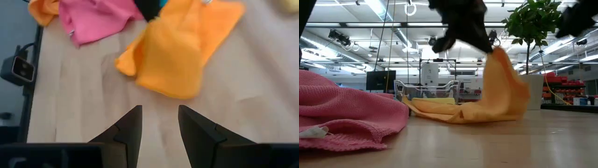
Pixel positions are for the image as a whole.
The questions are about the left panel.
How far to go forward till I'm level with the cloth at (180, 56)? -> Approximately 0.103 meters.
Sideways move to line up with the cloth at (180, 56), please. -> Right 0.030 meters.
